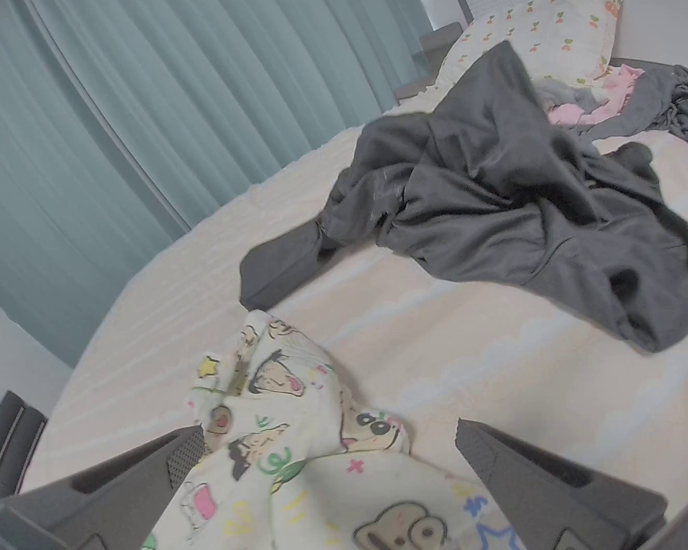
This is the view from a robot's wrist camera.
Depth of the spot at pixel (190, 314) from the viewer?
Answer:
Depth: 40.7 cm.
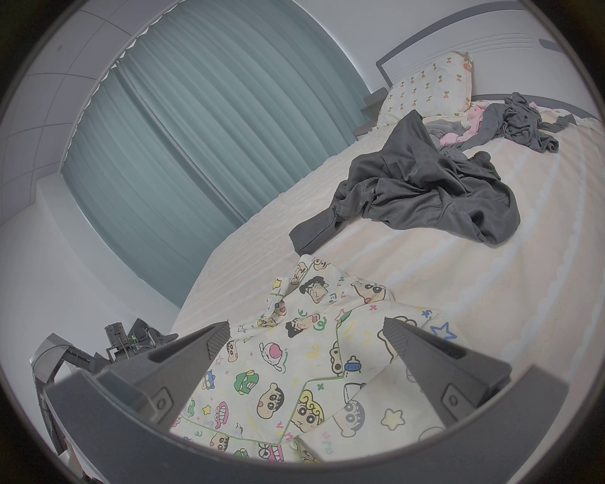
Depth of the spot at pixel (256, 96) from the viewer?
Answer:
Depth: 102.0 cm.
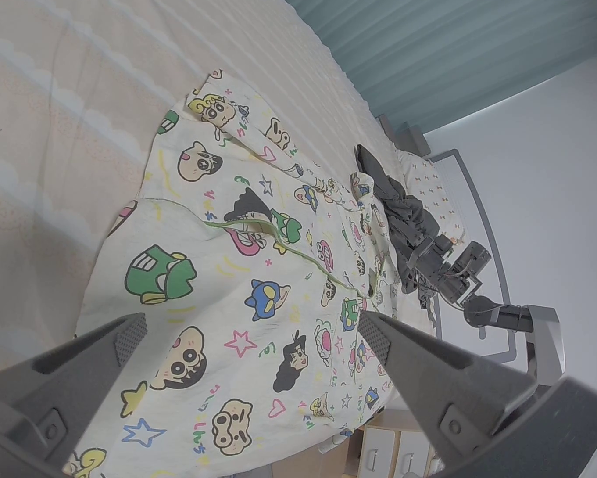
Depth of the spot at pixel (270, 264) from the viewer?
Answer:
Depth: 22.8 cm.
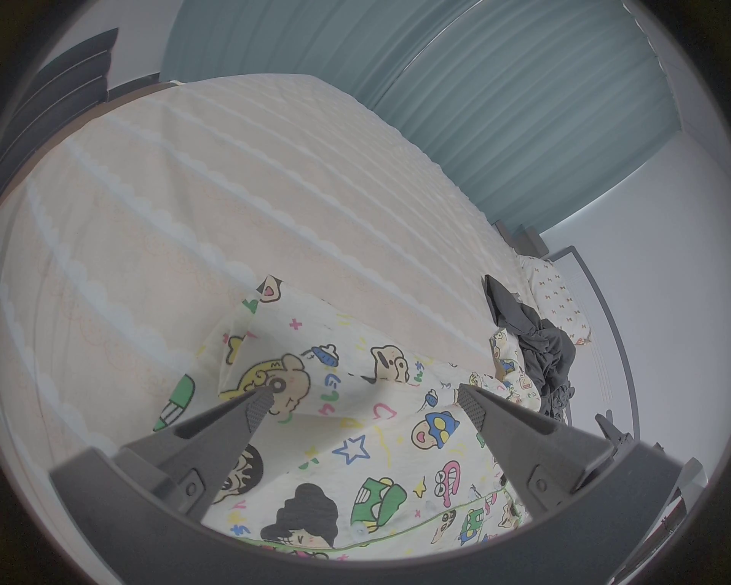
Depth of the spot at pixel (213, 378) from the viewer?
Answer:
Depth: 9.3 cm.
